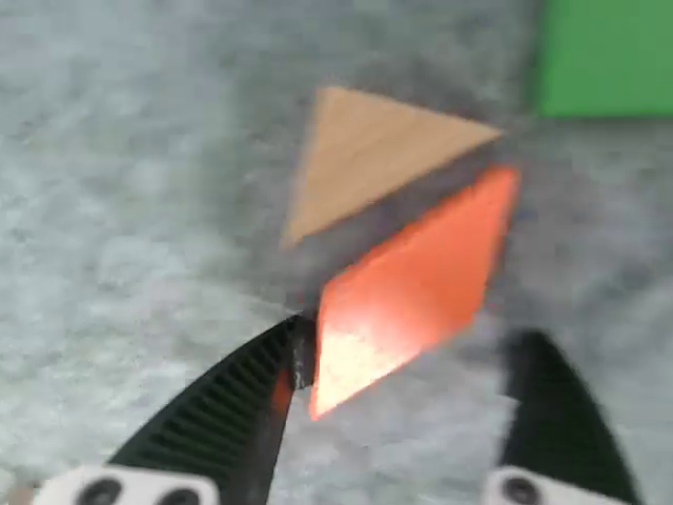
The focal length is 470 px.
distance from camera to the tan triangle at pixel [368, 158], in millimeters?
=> Somewhere near 98 millimeters.
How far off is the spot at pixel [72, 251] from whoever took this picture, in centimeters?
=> About 11.7 centimeters.
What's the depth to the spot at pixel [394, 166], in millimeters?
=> 98 millimeters.
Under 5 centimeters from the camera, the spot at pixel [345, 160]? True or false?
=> False.
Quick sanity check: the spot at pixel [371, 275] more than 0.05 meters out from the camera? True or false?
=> True.
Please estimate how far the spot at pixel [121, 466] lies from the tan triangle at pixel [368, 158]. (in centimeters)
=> Best guess: 7.2 centimeters.
